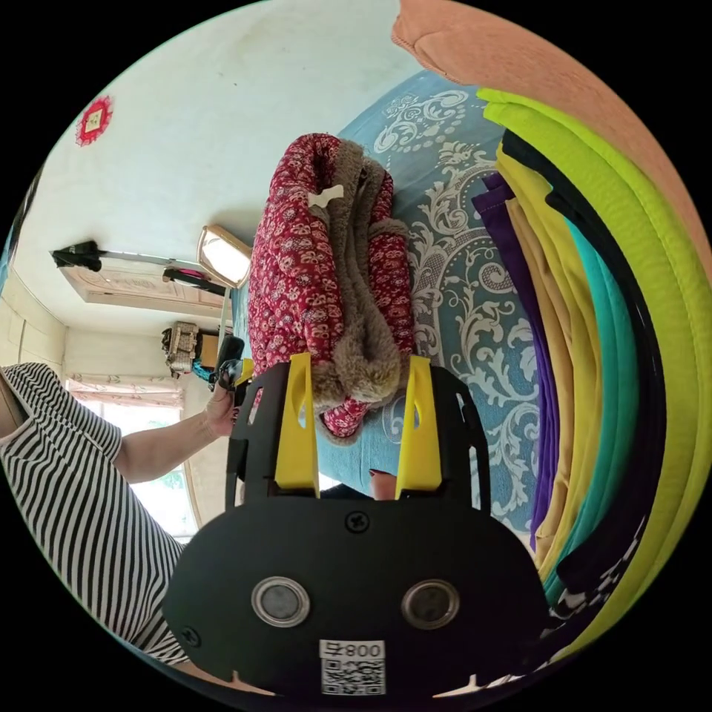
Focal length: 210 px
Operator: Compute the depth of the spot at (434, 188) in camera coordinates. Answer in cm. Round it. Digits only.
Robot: 19
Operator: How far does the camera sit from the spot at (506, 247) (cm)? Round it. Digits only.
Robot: 13
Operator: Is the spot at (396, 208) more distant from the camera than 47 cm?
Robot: nope
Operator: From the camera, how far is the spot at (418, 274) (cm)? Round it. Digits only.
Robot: 21
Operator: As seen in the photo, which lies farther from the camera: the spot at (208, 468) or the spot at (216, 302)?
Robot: spot at (208, 468)
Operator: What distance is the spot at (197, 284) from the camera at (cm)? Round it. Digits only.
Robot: 109
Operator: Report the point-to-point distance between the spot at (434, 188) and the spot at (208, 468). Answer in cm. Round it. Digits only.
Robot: 362
